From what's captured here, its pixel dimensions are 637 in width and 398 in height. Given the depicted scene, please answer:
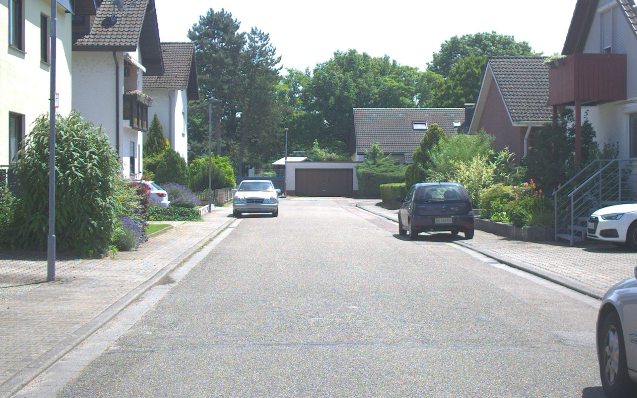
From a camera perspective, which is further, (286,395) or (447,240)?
(447,240)

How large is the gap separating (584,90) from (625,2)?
111 inches

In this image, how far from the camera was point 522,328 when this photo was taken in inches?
454

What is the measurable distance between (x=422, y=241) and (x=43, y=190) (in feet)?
31.5

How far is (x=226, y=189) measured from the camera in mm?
59061

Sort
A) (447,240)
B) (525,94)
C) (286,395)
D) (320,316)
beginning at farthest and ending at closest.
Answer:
(525,94) → (447,240) → (320,316) → (286,395)

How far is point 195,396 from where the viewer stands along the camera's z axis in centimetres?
786

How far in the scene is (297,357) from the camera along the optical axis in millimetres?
9488

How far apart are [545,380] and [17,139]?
19.3 meters

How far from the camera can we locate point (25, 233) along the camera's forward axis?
829 inches

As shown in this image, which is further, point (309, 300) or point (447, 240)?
point (447, 240)

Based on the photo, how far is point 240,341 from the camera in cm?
1053

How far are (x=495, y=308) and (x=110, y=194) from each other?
381 inches

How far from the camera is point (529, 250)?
23.8 meters

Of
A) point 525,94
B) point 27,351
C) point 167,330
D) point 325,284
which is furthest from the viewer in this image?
point 525,94

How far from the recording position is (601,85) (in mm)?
28270

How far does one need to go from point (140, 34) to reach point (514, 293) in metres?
30.8

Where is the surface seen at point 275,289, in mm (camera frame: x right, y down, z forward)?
(-547, 1264, 15364)

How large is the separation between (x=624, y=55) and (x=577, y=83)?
4.62ft

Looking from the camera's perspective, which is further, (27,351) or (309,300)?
(309,300)

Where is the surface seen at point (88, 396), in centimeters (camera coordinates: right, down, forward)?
(-160, 141, 800)

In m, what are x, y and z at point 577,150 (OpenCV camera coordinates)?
(6.64, -1.13, 28.87)

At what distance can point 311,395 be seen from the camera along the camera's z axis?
7.88 meters
